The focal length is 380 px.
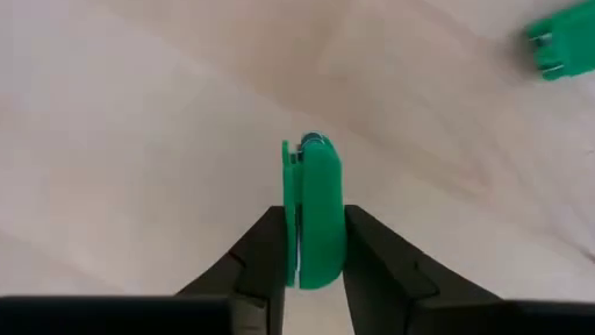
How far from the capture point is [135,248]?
0.138 m

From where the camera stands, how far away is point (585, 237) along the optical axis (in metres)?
0.131

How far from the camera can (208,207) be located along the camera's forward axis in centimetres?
13.3

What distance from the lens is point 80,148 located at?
0.424ft

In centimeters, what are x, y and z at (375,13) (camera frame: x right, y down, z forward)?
(2.4, -4.7, 11.5)

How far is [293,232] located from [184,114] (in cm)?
5.9

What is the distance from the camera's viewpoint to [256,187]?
13.0cm

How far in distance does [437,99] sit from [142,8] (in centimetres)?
9.9

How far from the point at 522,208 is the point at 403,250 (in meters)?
0.074

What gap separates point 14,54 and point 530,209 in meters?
0.183

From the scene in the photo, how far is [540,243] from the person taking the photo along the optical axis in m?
0.131

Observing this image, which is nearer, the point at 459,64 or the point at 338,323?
the point at 459,64

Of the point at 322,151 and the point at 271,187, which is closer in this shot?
the point at 322,151

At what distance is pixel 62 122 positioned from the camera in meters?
0.127

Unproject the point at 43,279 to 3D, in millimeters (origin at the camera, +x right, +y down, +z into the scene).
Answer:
(-100, 44, 143)

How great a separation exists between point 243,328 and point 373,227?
59 mm

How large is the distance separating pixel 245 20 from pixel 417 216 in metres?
0.086

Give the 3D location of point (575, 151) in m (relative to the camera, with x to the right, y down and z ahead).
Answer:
(0.088, -0.005, 0.124)

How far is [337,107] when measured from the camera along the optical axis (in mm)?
123

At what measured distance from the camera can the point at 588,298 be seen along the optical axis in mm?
136

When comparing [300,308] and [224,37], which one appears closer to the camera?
[224,37]
